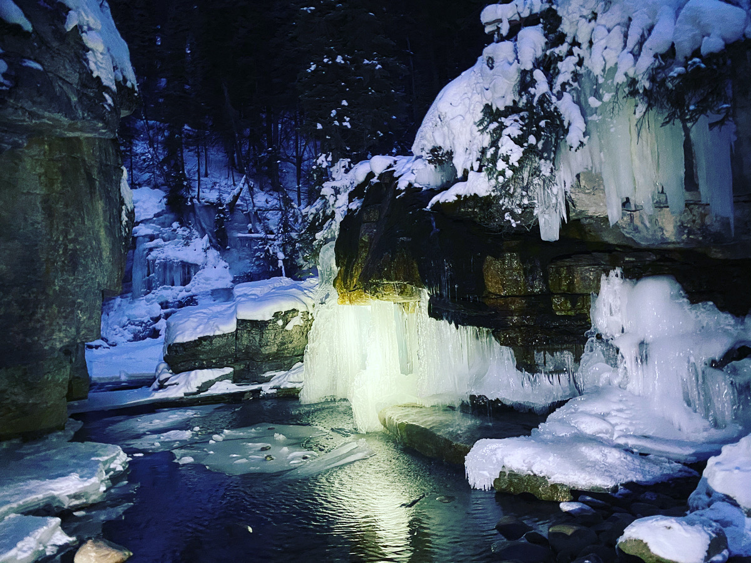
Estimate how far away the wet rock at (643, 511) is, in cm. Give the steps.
Opposite edges: (630, 509), (660, 509)
Physical span ≈ 28.7 cm
Span in the image = 660 - 630 = 30 px
Focal length ≈ 510 px
Distance from the camera = focal length * physical span / span in the image = 510 * 28.7 / 30 = 487.9 cm
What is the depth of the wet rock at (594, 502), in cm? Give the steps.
Opposite edges: (578, 497), (609, 508)
Physical span ≈ 34.2 cm
Span in the image = sqrt((609 - 578)^2 + (508 - 497)^2) = 33 px
Distance from the camera = focal length * physical span / span in the image = 510 * 34.2 / 33 = 528.5 cm
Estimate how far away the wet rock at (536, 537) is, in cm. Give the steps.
Opposite edges: (523, 535), (549, 542)
Physical span ≈ 24.8 cm
Span in the image = sqrt((549 - 523)^2 + (542 - 535)^2) = 27 px
Distance from the camera = focal length * physical span / span in the image = 510 * 24.8 / 27 = 468.4 cm
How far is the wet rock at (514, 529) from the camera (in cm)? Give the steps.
Opposite edges: (495, 526), (533, 528)
Physical span ≈ 38.1 cm
Span in the image = sqrt((533 - 495)^2 + (528 - 526)^2) = 38 px
Distance from the camera = focal length * physical span / span in the image = 510 * 38.1 / 38 = 511.3 cm
